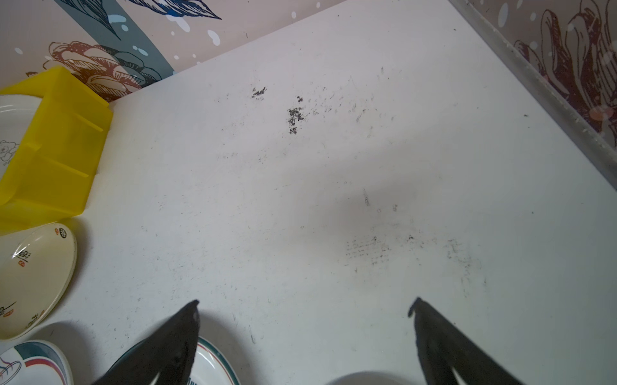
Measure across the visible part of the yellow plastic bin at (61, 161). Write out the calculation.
Real span ≈ 24.3 cm
Opposite edges: (56, 67), (56, 220)
Span in pixels = 220 - 67 = 153 px
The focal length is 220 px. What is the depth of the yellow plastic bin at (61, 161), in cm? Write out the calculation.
Depth = focal length · real span / span in pixels = 220 · 24.3 / 153 = 34.9 cm
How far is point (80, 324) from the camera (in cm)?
28.6
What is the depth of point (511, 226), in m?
0.212
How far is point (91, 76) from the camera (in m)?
0.445
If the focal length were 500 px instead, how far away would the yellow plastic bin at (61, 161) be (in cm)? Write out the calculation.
Depth = focal length · real span / span in pixels = 500 · 24.3 / 153 = 79.4 cm
